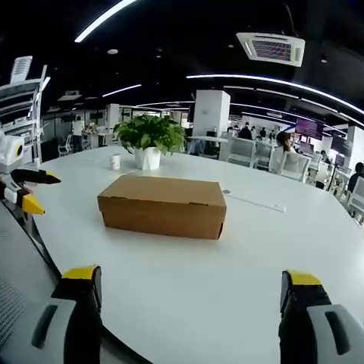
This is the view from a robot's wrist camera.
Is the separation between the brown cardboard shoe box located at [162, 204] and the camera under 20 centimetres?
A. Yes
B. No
B
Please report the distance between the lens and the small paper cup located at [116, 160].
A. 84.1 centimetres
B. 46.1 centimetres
A
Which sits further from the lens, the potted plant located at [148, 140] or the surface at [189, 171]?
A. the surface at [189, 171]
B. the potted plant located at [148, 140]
A
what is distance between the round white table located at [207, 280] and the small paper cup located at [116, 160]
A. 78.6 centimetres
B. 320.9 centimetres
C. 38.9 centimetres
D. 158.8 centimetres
A
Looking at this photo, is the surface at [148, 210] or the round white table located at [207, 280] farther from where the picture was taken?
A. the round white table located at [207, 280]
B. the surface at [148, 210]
B
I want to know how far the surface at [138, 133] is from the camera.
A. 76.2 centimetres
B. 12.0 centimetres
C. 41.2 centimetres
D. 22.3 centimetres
A
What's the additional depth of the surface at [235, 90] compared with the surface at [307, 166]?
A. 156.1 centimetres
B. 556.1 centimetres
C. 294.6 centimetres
C
